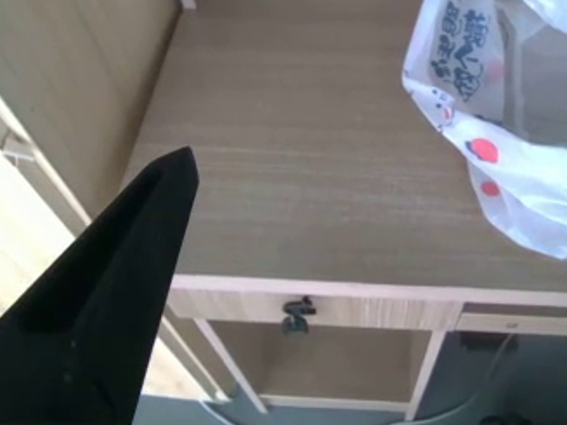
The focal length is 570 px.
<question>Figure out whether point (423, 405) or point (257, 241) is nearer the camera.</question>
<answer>Point (257, 241).</answer>
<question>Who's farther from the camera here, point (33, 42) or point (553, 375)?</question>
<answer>Point (553, 375).</answer>
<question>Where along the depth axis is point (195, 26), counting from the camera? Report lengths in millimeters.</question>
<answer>650 millimeters.</answer>
